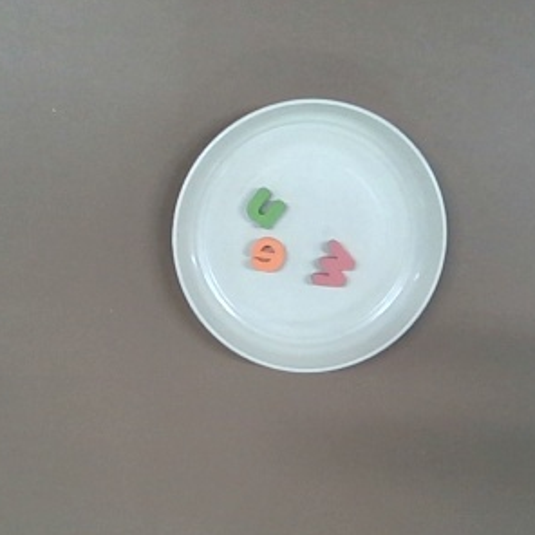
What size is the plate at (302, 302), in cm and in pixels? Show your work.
True size: about 19.7 cm
Opposite edges: (172, 235), (445, 235)
Size in pixels = 445 - 172 = 273 px
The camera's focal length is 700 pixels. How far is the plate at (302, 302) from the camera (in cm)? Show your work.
Depth = focal length * true size / size in pixels = 700 * 19.7 / 273 = 50.5 cm
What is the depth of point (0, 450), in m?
0.575
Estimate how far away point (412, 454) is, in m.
0.573
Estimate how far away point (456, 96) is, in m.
0.505
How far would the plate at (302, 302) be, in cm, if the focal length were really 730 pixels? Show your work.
Depth = focal length * true size / size in pixels = 730 * 19.7 / 273 = 52.7 cm
